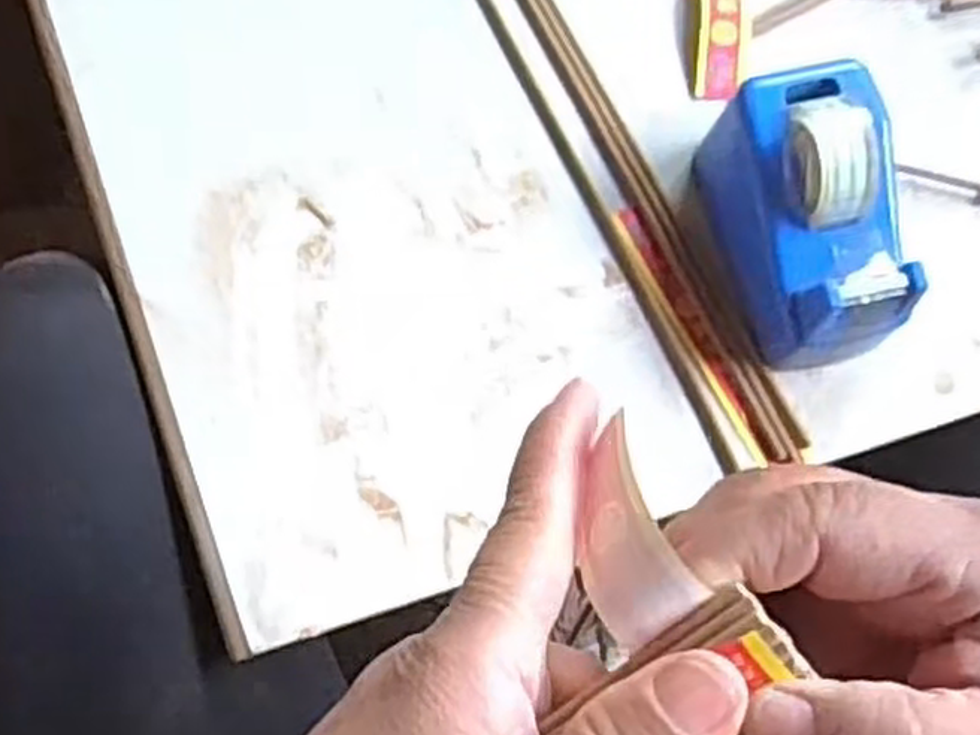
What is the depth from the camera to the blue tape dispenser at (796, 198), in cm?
40.0
